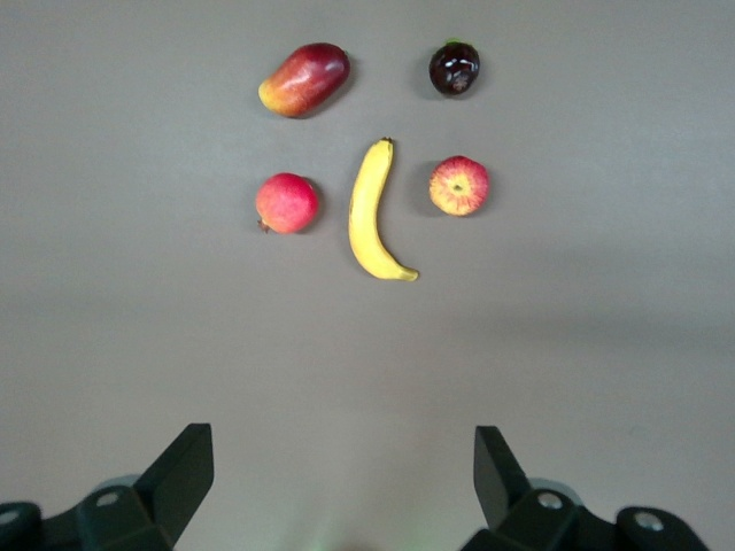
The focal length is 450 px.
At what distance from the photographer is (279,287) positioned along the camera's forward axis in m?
0.654

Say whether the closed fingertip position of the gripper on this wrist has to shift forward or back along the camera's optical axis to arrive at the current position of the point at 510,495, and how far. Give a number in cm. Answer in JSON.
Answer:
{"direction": "back", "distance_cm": 5.0}

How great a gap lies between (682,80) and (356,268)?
47.6 centimetres

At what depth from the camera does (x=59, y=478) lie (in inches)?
29.76

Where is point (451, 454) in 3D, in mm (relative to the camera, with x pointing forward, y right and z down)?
(671, 122, 263)

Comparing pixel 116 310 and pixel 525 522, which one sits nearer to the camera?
pixel 525 522

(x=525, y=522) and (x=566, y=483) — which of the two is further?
(x=566, y=483)

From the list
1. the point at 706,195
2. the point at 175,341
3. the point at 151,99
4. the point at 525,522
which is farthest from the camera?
the point at 175,341

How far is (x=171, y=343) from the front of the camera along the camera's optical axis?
2.260 ft

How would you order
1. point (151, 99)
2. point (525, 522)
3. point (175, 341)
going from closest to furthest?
point (525, 522)
point (151, 99)
point (175, 341)

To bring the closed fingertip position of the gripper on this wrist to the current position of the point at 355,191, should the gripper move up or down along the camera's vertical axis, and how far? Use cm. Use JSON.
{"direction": "up", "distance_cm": 18.0}

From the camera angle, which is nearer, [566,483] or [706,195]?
[706,195]

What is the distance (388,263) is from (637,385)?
0.391 m

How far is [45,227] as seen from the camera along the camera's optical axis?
2.212 ft

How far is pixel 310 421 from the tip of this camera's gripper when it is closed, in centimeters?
55.2

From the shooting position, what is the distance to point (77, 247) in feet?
2.213

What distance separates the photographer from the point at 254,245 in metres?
0.646

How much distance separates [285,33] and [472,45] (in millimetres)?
246

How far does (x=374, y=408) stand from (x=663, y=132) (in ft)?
1.768

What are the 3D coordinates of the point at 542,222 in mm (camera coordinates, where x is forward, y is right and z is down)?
(596, 230, -78)

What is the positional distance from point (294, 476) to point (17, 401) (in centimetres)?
48.2

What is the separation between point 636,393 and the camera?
62.3 centimetres

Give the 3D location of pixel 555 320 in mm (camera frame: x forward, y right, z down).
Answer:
(617, 256, 56)

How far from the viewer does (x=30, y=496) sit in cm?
76.9

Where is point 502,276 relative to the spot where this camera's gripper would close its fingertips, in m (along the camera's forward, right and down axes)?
(0.450, 0.192, -0.068)

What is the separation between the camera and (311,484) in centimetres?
70.6

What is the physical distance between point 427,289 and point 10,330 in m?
0.671
